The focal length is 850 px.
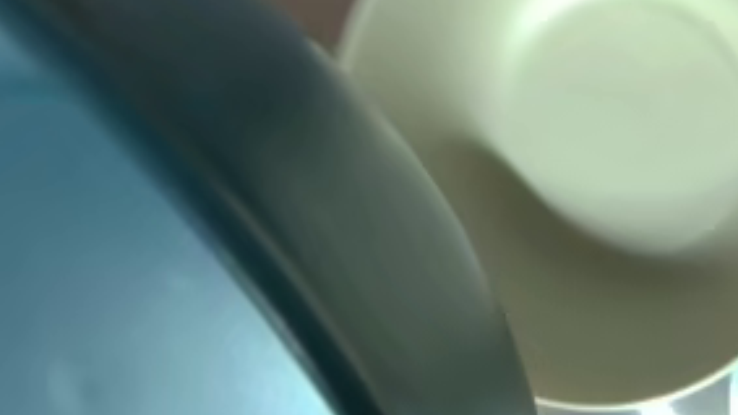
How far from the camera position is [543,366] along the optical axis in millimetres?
293

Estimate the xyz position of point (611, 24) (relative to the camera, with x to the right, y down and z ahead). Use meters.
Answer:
(0.089, -0.067, 0.301)

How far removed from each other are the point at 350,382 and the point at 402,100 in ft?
0.861

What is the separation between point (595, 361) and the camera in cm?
28.5

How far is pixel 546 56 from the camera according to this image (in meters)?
0.317

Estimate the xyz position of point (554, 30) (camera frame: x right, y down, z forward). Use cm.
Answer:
(7.0, -6.6, 31.2)

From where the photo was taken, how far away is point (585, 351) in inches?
11.47

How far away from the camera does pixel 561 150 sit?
1.059ft

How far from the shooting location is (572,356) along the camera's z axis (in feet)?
0.957

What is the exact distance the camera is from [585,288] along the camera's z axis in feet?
1.025

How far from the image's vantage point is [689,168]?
0.963ft

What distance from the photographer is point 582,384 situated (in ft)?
0.917

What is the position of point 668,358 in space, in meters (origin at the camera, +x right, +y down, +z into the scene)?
(0.098, 0.050, 0.264)
